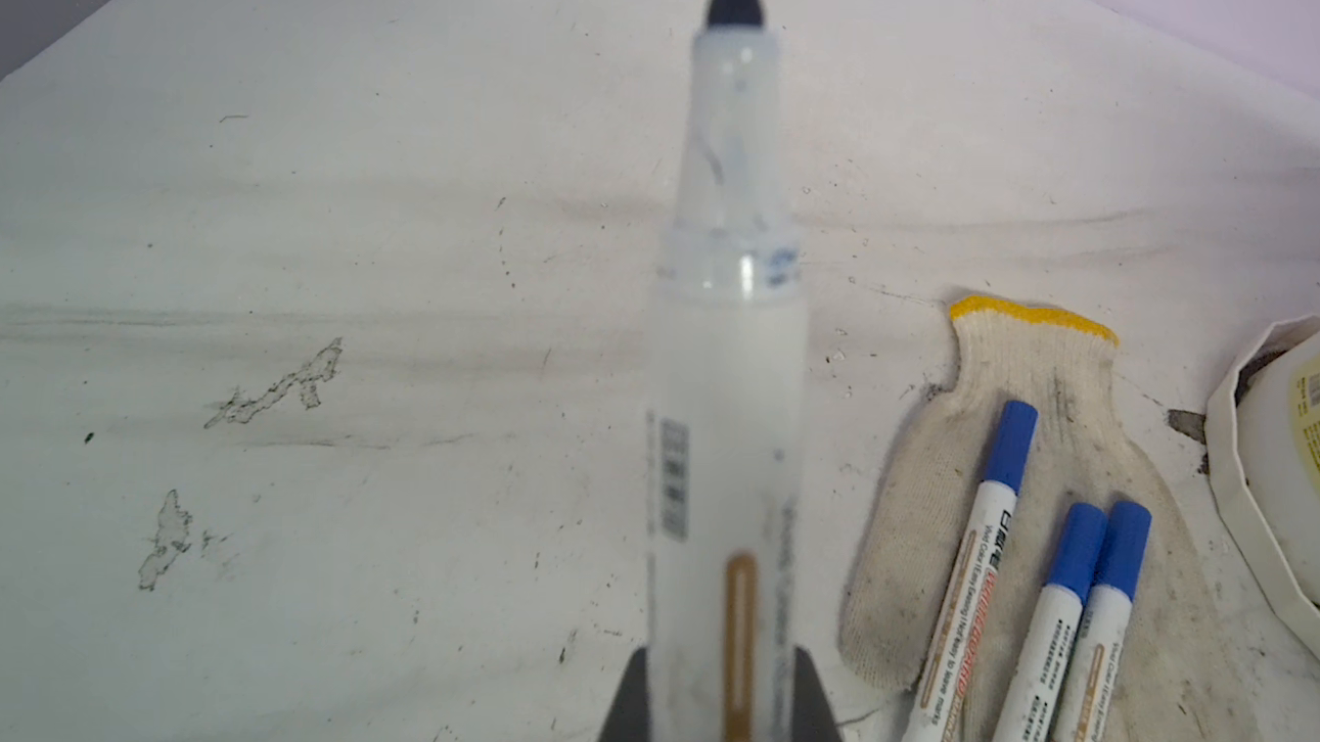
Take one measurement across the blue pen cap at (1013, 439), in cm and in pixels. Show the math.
Physical size ≈ 3.2 cm
Opposite edges: (1001, 482), (1024, 402)
Apparent size = √((1024 - 1001)² + (482 - 402)²) = 83 px
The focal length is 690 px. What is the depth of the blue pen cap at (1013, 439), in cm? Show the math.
Depth = focal length · physical size / apparent size = 690 · 3.2 / 83 = 26.6 cm
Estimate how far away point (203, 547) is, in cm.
21.8
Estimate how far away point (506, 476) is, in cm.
24.4
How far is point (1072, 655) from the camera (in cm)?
24.1
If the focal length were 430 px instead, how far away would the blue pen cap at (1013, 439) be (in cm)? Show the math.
Depth = focal length · physical size / apparent size = 430 · 3.2 / 83 = 16.6 cm
